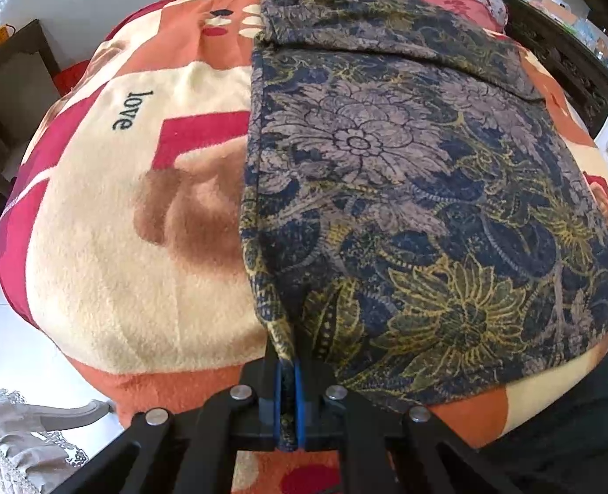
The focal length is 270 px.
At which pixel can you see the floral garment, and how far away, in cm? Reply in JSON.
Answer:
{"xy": [404, 198], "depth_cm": 15.9}

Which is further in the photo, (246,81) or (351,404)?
(246,81)

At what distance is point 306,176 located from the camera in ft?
0.506

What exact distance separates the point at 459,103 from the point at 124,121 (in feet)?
1.007

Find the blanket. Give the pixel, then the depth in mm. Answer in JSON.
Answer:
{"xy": [127, 277], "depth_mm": 115}

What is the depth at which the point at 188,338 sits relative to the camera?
11.0 cm

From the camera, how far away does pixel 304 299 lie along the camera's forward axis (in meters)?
0.123

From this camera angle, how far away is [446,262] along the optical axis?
0.139 m

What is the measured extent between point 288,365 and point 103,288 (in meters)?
0.100

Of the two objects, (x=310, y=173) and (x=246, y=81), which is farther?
(x=246, y=81)

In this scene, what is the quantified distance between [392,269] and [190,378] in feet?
0.374

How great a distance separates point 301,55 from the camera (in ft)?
0.747

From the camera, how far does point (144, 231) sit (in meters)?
0.130

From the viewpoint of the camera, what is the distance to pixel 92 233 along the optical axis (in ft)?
0.389

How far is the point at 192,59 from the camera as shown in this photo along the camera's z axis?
0.201m

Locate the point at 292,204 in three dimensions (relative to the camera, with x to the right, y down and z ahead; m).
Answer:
(-0.006, -0.023, 0.143)

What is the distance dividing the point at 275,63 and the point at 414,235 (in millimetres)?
201

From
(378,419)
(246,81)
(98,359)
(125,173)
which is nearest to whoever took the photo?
(378,419)

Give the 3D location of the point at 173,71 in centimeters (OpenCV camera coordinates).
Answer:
(-12.0, -17.3, 19.5)
